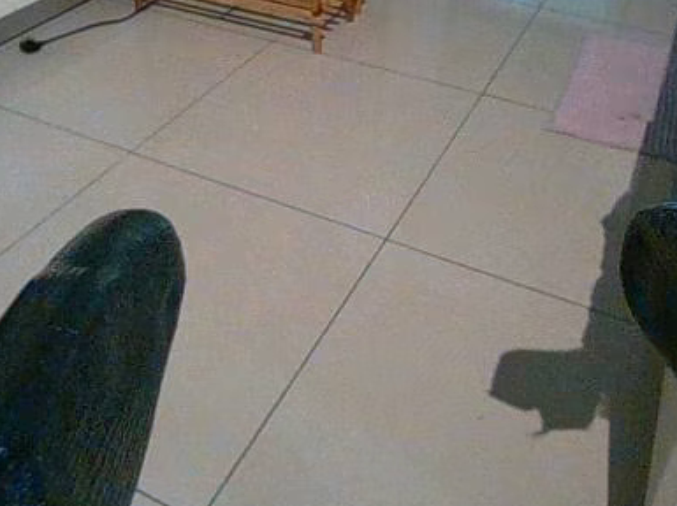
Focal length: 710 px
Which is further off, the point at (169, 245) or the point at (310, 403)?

point at (310, 403)

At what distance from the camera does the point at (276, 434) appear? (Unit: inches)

37

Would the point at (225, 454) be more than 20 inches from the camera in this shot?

Yes

